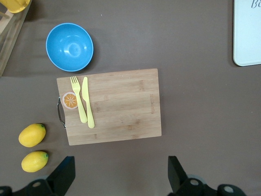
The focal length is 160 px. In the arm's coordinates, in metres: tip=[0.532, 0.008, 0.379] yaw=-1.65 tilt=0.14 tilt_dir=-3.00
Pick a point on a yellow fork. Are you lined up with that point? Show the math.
Yellow fork: pixel (78, 100)
Spot straight below the gripper: (125, 93)
Offset right in the image ≈ -0.153 m
Offset up in the image ≈ -0.017 m
Image right, in the arm's axes = (cos(yaw), sin(yaw)) = (cos(-1.65), sin(-1.65)) = (-0.079, -0.997)
Image up, in the arm's axes = (-sin(yaw), cos(yaw)) = (0.997, -0.079)
Move = offset right × image right + offset up × image up = -0.153 × (-0.079, -0.997) + (-0.017) × (0.997, -0.079) = (-0.005, 0.154) m
Target = tip + move = (0.532, 0.008) + (-0.005, 0.154) = (0.527, 0.162) m
Length of the move = √((-0.005)² + 0.154²) = 0.154 m
Lined up (within 0.02 m)? 0.154 ≥ 0.02, so no
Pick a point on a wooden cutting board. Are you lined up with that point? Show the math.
Wooden cutting board: pixel (122, 106)
Spot straight below the gripper: (125, 93)
Offset right in the image ≈ -0.010 m
Offset up in the image ≈ -0.044 m
Image right, in the arm's axes = (cos(yaw), sin(yaw)) = (cos(-1.65), sin(-1.65)) = (-0.079, -0.997)
Image up, in the arm's axes = (-sin(yaw), cos(yaw)) = (0.997, -0.079)
Move = offset right × image right + offset up × image up = -0.010 × (-0.079, -0.997) + (-0.044) × (0.997, -0.079) = (-0.043, 0.013) m
Target = tip + move = (0.532, 0.008) + (-0.043, 0.013) = (0.489, 0.021) m
Length of the move = √((-0.043)² + 0.013²) = 0.045 m
Lined up (within 0.02 m)? 0.045 ≥ 0.02, so no
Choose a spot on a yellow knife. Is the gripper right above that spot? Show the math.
Yellow knife: pixel (87, 102)
Spot straight below the gripper: (125, 93)
Offset right in the image ≈ -0.124 m
Offset up in the image ≈ -0.027 m
Image right, in the arm's axes = (cos(yaw), sin(yaw)) = (cos(-1.65), sin(-1.65)) = (-0.079, -0.997)
Image up, in the arm's axes = (-sin(yaw), cos(yaw)) = (0.997, -0.079)
Move = offset right × image right + offset up × image up = -0.124 × (-0.079, -0.997) + (-0.027) × (0.997, -0.079) = (-0.017, 0.126) m
Target = tip + move = (0.532, 0.008) + (-0.017, 0.126) = (0.515, 0.134) m
Length of the move = √((-0.017)² + 0.126²) = 0.127 m
Lined up (within 0.02 m)? 0.127 ≥ 0.02, so no
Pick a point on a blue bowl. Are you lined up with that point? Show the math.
Blue bowl: pixel (69, 46)
Spot straight below the gripper: (125, 93)
Offset right in the image ≈ -0.168 m
Offset up in the image ≈ 0.151 m
Image right, in the arm's axes = (cos(yaw), sin(yaw)) = (cos(-1.65), sin(-1.65)) = (-0.079, -0.997)
Image up, in the arm's axes = (-sin(yaw), cos(yaw)) = (0.997, -0.079)
Move = offset right × image right + offset up × image up = -0.168 × (-0.079, -0.997) + 0.151 × (0.997, -0.079) = (0.164, 0.156) m
Target = tip + move = (0.532, 0.008) + (0.164, 0.156) = (0.696, 0.164) m
Length of the move = √(0.164² + 0.156²) = 0.226 m
Lined up (within 0.02 m)? 0.226 ≥ 0.02, so no
